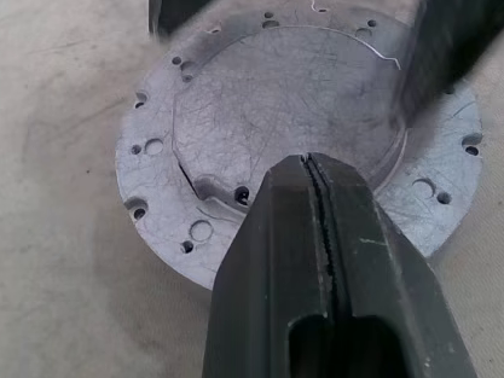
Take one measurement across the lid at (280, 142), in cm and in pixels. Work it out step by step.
True size ≈ 9.5 cm
Edges: (116, 166), (480, 113)
Size in the image = √((480 - 116)² + (166 - 113)²) = 368 px
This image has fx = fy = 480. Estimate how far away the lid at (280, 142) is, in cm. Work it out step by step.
Distance from the camera = focal length · true size / size in the image = 480 · 9.5 / 368 = 12.4 cm
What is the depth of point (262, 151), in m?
0.120
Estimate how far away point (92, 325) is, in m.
0.111
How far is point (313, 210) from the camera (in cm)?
7.1
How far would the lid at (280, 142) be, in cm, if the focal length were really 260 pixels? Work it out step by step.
Distance from the camera = focal length · true size / size in the image = 260 · 9.5 / 368 = 6.7 cm
